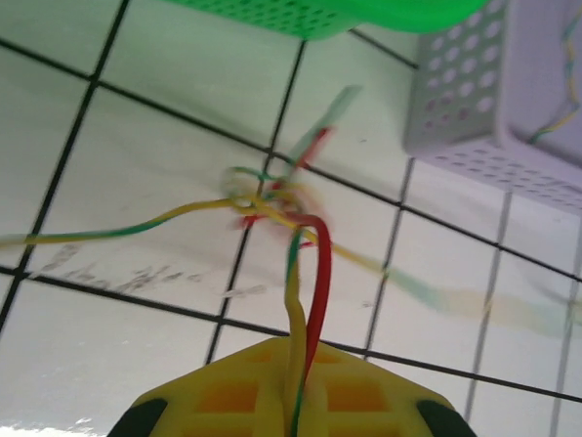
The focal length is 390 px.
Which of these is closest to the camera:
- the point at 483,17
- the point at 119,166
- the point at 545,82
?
the point at 119,166

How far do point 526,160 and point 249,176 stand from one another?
0.146 m

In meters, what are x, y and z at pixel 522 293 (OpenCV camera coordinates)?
(0.187, 0.060, 0.311)

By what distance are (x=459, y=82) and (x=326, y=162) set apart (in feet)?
0.296

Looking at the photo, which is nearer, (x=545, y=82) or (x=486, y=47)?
(x=486, y=47)

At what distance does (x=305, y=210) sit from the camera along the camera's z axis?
0.232 metres

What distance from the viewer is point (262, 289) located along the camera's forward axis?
22.4 cm

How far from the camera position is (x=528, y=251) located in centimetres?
31.6

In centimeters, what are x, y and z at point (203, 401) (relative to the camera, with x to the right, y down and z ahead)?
(-1.5, 3.2, 6.7)

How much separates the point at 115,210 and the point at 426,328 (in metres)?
0.214

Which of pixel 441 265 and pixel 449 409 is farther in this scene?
pixel 441 265

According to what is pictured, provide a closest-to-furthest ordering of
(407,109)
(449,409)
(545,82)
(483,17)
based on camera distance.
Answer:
(449,409)
(483,17)
(407,109)
(545,82)

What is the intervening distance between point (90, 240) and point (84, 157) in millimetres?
41

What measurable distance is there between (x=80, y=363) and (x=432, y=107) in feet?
0.808

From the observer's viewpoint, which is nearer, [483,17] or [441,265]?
[483,17]

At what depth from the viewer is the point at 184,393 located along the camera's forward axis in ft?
0.217

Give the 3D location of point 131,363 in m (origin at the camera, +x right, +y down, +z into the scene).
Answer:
(-0.081, 0.073, 0.194)

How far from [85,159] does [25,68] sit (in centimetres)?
5.0

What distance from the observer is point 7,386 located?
0.568ft

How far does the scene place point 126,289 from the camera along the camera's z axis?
0.195m

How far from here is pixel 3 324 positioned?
173mm

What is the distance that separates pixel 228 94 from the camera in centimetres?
22.0

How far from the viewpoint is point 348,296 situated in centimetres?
24.6
